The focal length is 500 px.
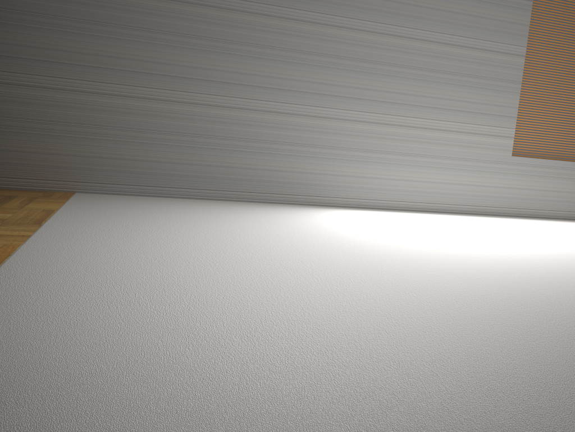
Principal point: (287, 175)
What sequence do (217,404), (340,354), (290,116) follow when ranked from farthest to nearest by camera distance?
(290,116) → (340,354) → (217,404)

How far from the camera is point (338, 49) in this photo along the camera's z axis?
4.76m

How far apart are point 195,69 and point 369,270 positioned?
2.61 metres

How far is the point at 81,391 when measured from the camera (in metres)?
1.27

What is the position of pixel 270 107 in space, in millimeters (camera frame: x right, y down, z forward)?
(-155, -646, 4652)

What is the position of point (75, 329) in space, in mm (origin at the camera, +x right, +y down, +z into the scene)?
(-692, 501, 1621)

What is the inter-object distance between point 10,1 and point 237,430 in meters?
4.06

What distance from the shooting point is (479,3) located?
5093 millimetres

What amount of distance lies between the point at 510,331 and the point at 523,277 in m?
1.00

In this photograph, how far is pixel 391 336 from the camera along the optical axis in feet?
5.97

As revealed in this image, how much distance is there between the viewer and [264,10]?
453cm

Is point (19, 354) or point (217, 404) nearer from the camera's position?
point (217, 404)

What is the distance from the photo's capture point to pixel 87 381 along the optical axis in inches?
51.9

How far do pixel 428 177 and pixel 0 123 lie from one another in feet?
13.1

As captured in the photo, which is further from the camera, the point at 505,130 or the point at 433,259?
the point at 505,130

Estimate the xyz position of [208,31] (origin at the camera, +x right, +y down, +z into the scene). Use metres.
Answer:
(-0.70, -1.29, 4.43)

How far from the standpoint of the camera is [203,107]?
4492mm

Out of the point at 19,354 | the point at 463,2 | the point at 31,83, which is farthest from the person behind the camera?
the point at 463,2

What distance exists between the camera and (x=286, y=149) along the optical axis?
4739mm

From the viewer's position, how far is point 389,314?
205cm

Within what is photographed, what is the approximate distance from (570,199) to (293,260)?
4330 mm

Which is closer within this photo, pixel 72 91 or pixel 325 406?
pixel 325 406

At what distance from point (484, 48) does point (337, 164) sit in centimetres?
199
